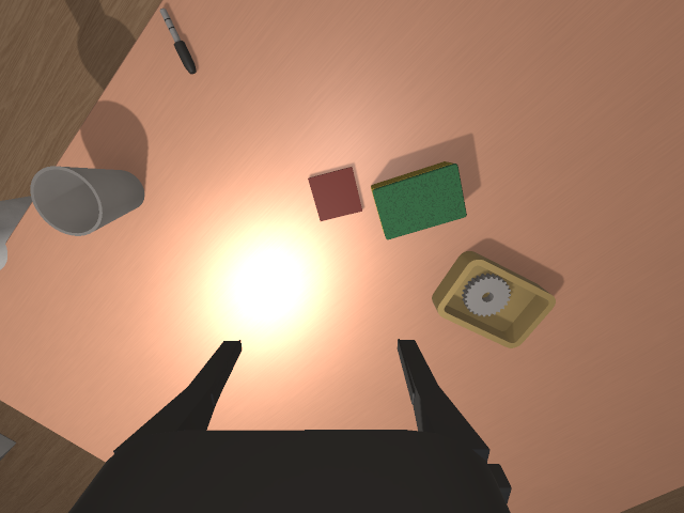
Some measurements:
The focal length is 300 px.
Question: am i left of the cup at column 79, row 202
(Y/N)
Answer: N

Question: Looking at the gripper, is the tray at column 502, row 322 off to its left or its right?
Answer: right

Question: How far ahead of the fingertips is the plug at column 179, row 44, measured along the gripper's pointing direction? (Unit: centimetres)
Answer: about 25.3 centimetres

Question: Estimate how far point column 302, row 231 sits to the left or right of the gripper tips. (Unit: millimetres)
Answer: left by 41 millimetres

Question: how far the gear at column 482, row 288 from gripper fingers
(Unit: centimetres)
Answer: about 31.8 centimetres

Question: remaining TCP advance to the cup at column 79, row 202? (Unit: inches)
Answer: about 9.0 inches

